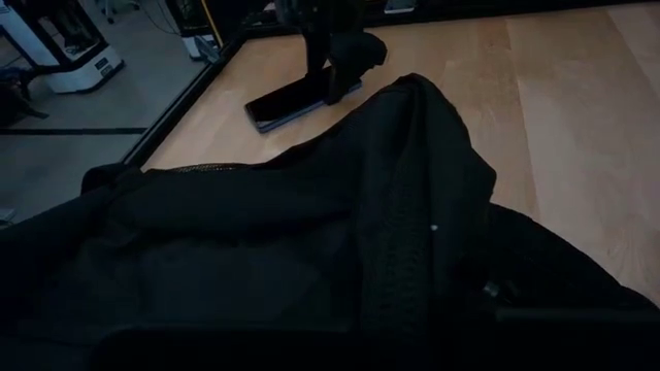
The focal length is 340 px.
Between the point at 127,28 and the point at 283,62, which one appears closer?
the point at 283,62

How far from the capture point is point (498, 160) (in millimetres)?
340

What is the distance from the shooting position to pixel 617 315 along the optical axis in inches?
1.36

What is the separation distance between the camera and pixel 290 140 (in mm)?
433

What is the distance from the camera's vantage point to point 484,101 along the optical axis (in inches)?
16.01

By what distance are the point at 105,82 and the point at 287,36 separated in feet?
10.975

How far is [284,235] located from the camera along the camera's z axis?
0.290m

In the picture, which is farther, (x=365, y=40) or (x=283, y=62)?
(x=283, y=62)

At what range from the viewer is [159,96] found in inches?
108.12

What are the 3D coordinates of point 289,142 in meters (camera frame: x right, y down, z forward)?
(-0.055, -0.059, 0.429)

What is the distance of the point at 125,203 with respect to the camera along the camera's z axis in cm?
32.4

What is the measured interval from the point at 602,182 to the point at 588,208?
0.035m

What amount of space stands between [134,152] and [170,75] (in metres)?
2.953

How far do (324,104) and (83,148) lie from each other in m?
2.657

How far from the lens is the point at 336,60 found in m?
0.395

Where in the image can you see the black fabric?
[308,237]

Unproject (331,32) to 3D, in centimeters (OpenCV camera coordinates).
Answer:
(-0.1, -19.8, 42.0)

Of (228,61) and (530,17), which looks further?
(228,61)
